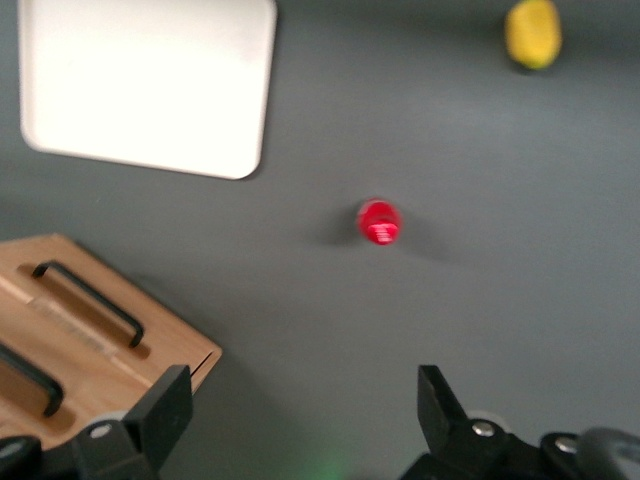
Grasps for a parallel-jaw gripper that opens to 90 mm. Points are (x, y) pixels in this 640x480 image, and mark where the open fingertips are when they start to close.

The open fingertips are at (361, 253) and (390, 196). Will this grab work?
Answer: Yes

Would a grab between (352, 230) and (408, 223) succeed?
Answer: Yes

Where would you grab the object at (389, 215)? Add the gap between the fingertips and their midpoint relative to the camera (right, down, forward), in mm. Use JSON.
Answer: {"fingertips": [[354, 234], [404, 213]], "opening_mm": 60, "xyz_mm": [61, -18, 434]}

